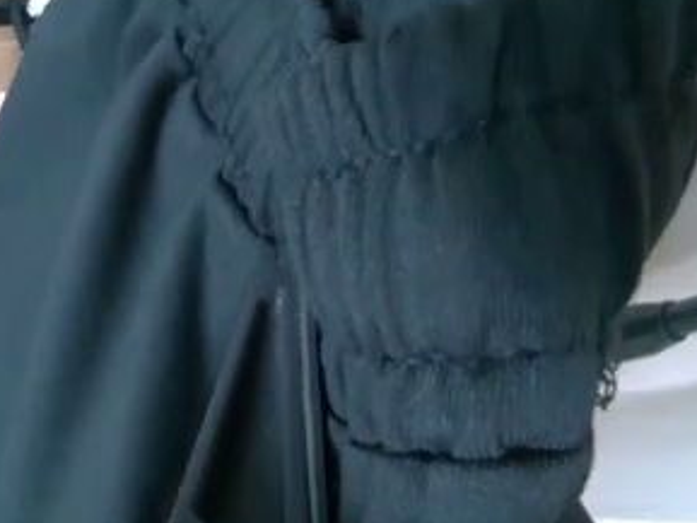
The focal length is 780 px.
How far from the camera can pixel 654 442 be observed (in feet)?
2.534

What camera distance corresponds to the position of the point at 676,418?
2.493ft

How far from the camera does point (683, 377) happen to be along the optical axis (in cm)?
76.5

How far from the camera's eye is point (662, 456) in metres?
0.756

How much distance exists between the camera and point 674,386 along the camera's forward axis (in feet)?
2.555

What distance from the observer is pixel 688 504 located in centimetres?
71.5
